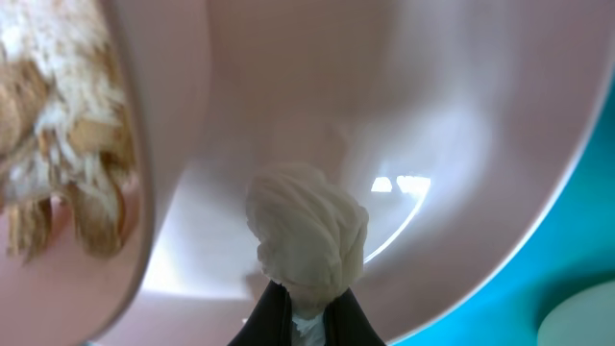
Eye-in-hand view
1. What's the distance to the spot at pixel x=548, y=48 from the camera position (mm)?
65 mm
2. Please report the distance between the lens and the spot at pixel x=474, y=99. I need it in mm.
73 mm
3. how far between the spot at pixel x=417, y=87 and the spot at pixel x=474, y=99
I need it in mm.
13 mm
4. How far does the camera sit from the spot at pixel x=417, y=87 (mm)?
78 mm
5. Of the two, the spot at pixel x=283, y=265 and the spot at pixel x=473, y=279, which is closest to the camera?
the spot at pixel x=283, y=265
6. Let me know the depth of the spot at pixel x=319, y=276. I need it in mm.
80 mm
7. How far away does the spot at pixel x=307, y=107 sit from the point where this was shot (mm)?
84 mm
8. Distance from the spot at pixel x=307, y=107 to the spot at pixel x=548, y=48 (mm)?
55 mm
